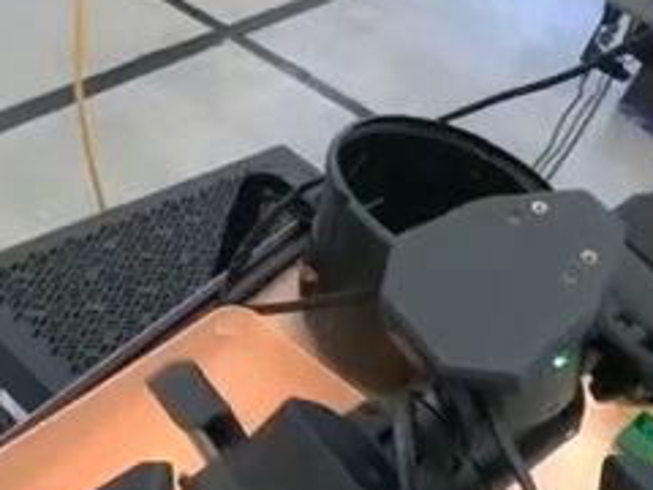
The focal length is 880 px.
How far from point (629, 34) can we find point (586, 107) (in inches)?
9.96

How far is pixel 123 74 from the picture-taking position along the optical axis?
2556 mm

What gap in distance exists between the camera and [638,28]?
1063 mm

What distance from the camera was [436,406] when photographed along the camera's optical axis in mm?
311

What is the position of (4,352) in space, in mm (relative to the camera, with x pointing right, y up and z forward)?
(-335, -112, 899)

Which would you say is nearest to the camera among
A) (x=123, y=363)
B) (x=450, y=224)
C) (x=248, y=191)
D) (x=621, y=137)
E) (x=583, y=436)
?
(x=450, y=224)

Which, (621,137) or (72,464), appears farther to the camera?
(621,137)

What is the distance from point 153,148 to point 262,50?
2.467ft

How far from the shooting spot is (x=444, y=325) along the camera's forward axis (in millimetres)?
271

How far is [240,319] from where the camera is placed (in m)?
0.54

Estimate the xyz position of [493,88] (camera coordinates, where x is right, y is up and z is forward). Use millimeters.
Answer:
(589, 546, 3206)

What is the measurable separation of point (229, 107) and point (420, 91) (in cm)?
74.1

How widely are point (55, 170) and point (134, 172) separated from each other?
0.630ft

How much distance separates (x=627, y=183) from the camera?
293.0 centimetres

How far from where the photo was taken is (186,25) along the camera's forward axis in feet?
9.55

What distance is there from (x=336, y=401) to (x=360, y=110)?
235.2 centimetres

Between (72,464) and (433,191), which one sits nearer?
(72,464)

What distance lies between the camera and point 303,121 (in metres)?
2.65

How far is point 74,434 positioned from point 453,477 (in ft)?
0.77

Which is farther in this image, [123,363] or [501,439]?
[123,363]

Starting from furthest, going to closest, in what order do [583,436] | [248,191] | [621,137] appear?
1. [621,137]
2. [248,191]
3. [583,436]

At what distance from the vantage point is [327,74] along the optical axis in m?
2.92

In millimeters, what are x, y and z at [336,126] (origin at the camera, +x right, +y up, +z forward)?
(26, 347, 2685)
